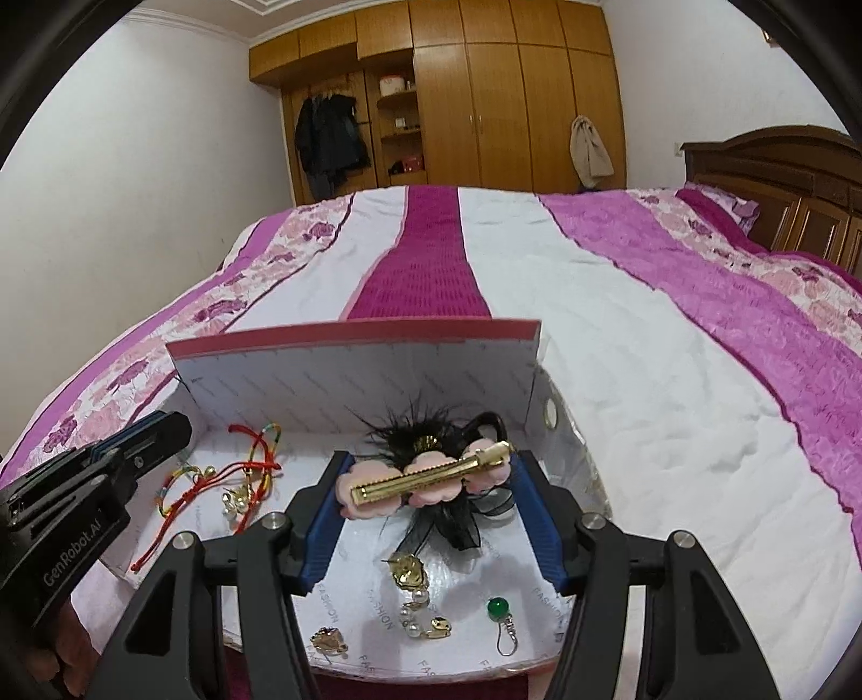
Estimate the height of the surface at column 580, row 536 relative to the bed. Roughly 7.5 centimetres
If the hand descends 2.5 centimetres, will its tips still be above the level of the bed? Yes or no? Yes
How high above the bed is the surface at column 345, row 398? Roughly 2.4 centimetres
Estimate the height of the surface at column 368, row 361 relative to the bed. Roughly 5.2 centimetres
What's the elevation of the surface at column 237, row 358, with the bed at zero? Roughly 6.1 centimetres
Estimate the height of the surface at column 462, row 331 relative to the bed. Roughly 7.1 centimetres
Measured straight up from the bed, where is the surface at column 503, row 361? Roughly 5.1 centimetres
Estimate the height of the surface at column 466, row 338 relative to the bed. Roughly 6.7 centimetres
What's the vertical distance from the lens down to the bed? Roughly 15.0 centimetres
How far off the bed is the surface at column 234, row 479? Roughly 0.0 centimetres
